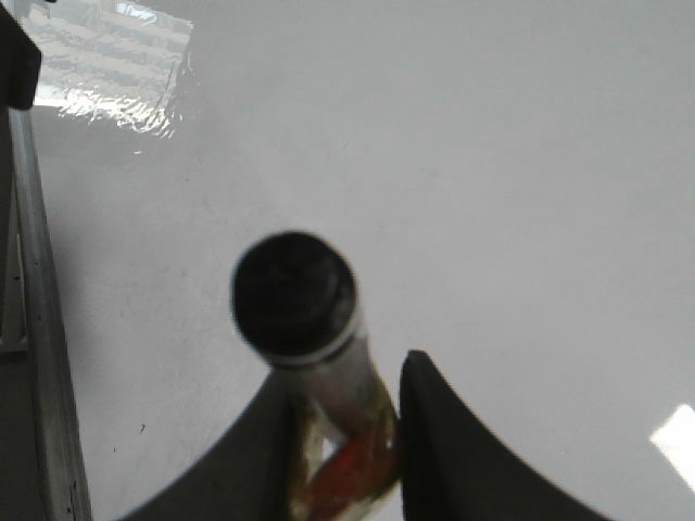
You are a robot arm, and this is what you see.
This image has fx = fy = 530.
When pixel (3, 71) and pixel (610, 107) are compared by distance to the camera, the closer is pixel (3, 71).
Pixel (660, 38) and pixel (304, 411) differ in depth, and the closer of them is pixel (304, 411).
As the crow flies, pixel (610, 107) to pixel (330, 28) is 9.1 in.
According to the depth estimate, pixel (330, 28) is 17.2 in from the camera.
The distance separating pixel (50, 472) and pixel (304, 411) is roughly 9.7 in.
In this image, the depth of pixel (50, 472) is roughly 10.7 in.
